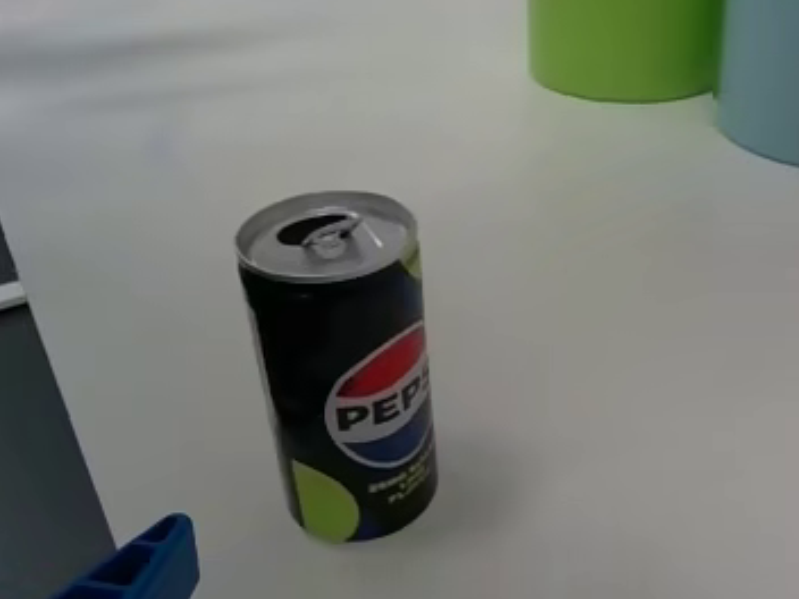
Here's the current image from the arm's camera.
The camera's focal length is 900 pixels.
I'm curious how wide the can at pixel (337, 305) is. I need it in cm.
roughly 4.8 centimeters

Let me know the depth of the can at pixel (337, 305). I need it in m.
0.242 meters.

